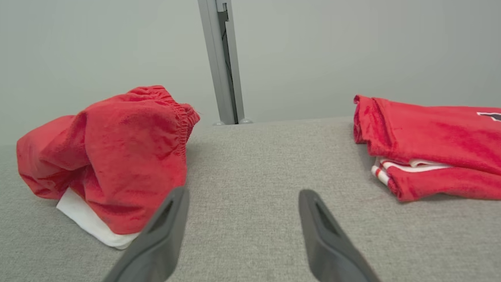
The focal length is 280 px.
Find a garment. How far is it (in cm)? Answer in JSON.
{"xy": [104, 153], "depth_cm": 19.9}
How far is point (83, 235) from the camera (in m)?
0.240
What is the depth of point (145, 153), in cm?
22.4
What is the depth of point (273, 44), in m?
0.608
